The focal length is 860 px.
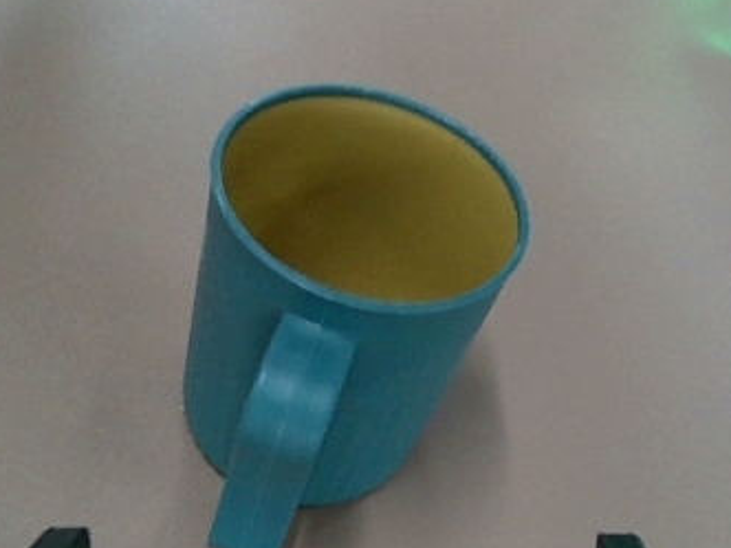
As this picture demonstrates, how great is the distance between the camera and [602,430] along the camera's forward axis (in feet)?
0.97

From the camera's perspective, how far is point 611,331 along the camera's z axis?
333mm

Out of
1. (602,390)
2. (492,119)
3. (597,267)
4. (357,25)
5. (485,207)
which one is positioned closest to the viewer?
(485,207)

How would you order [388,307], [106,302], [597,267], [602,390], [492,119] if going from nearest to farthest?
[388,307], [106,302], [602,390], [597,267], [492,119]

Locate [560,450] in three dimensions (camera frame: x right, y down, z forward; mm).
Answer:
(66, 59, 286)

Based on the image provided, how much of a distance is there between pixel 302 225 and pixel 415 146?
4.3 centimetres

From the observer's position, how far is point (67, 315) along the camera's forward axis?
10.83 inches

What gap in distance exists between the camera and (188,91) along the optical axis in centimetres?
37.1

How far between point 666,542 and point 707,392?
74mm

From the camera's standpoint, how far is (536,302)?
333 millimetres

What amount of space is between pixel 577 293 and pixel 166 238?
163 millimetres

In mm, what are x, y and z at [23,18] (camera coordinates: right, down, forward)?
(-151, -114, 378)

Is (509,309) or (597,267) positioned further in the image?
(597,267)

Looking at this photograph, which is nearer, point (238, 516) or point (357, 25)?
point (238, 516)

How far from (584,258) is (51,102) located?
0.749 ft

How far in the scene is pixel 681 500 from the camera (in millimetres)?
284

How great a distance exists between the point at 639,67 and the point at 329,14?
190 mm

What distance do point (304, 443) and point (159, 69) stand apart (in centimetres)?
24.5

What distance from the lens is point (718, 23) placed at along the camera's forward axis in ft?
1.89

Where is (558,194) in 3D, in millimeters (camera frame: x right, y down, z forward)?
(89, -36, 387)

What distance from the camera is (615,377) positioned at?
31.6 centimetres

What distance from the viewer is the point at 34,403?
251mm

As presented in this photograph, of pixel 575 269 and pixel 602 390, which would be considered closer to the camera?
pixel 602 390
